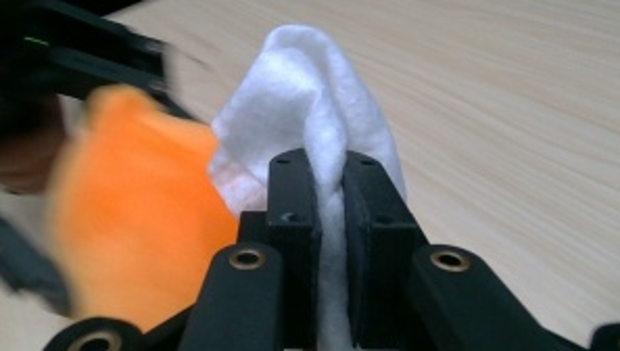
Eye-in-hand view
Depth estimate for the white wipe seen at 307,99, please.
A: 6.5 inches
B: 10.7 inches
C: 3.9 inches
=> C: 3.9 inches
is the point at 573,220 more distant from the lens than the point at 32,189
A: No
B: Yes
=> B: Yes
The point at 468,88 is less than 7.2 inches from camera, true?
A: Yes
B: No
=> B: No
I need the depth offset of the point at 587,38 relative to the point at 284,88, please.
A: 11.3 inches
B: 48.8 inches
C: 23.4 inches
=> A: 11.3 inches
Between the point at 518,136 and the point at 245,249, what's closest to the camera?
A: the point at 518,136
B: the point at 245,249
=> B: the point at 245,249
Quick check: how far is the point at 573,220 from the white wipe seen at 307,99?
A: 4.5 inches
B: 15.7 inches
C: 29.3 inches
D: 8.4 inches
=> D: 8.4 inches
